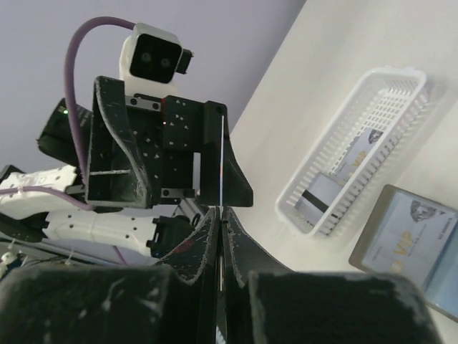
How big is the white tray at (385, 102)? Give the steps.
Real size ≈ 26.9 cm
Edges: (294, 229), (409, 69)
Size in pixels = sqrt((409 - 294)^2 + (229 - 69)^2) = 197 px
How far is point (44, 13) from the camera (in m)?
0.621
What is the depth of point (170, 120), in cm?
25.5
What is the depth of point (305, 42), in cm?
70.0
